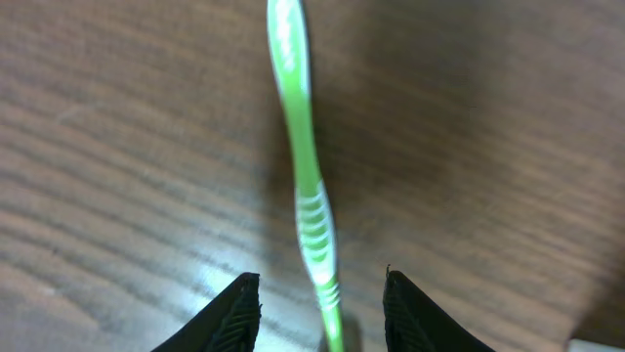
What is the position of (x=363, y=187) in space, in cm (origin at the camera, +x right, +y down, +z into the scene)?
(2.0, 0.4, 13.2)

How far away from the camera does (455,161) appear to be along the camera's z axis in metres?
0.133

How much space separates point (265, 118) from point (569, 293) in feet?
0.498

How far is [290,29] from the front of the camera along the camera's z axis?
0.121m

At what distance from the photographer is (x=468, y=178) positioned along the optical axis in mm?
133

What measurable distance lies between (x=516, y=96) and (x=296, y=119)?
92mm

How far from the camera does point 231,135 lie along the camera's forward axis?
0.129 metres

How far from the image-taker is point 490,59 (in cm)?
13.1

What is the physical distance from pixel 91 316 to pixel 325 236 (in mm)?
104

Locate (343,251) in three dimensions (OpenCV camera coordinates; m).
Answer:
(0.012, 0.031, 0.133)

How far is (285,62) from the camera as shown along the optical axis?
123 mm

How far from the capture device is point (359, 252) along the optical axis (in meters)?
0.134

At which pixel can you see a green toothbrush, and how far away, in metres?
(305, 186), 0.127 metres

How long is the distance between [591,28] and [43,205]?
0.781 feet

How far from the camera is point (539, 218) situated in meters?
0.135
